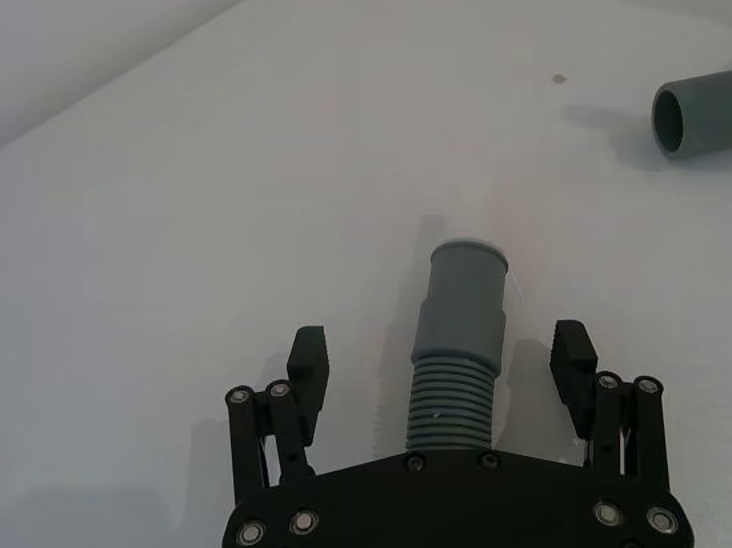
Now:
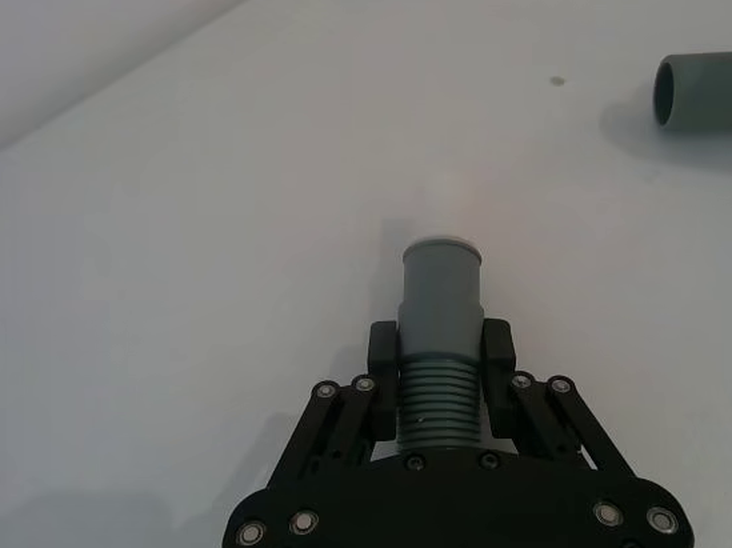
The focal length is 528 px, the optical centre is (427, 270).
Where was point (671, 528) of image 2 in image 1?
on the gripper
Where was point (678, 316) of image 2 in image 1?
[679, 317]
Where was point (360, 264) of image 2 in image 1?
[368, 265]
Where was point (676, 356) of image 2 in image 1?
[678, 356]
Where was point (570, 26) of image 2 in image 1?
[573, 31]
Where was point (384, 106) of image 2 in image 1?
[391, 109]
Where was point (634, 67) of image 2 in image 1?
[636, 73]
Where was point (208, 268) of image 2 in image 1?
[218, 268]
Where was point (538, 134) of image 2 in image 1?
[542, 138]
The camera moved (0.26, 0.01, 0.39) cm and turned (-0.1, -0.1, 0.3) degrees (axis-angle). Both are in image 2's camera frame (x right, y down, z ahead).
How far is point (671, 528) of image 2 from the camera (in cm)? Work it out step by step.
Same point in image 1: it moves with the camera, so can't triangulate
Depth by eye: about 10.0 cm
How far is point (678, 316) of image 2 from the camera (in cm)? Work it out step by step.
Same point in image 1: (679, 317)
Lens distortion: small
Corrected for the turn = (679, 317) rotated by (0.1, 0.1, -0.3) degrees = (680, 315)
Shift in x = 680 - 678 = 2 px, too small to triangulate
Depth by eye: about 16.6 cm
